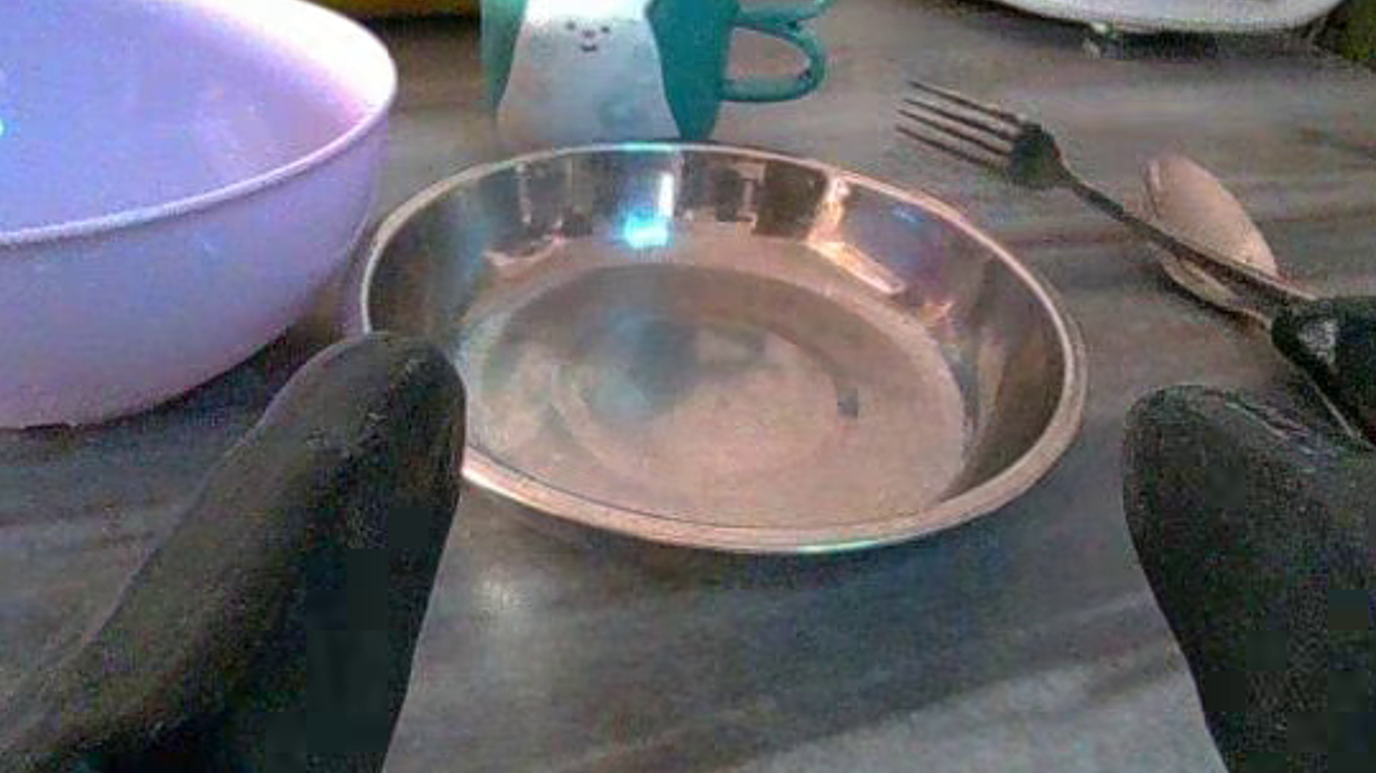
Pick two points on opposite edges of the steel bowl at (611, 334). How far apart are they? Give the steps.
Actual size ≈ 15.3 cm
Edges: (351, 302), (1083, 393)
Size in the image = sqrt((1083 - 351)^2 + (393 - 302)^2) = 738 px
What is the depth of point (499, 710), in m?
0.167
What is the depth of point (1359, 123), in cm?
49.3
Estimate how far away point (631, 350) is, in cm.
25.0
